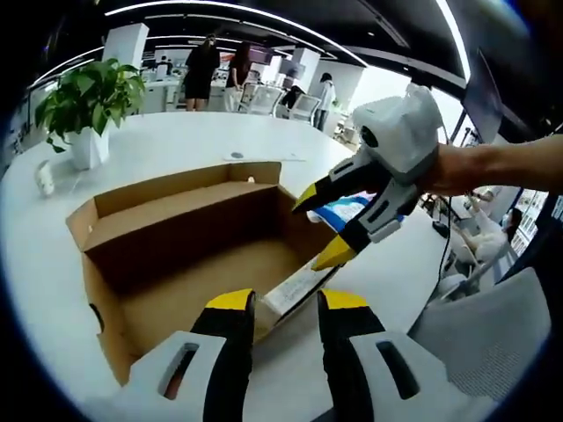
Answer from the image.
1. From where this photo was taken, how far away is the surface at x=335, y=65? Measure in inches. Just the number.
185.7
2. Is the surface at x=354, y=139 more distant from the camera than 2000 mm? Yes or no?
Yes.
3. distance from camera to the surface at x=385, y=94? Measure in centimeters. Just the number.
383.2
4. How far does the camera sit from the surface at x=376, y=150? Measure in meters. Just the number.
0.153
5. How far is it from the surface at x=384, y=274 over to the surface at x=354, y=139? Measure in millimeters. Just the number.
4541
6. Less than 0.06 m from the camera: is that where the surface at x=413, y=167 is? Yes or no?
No.
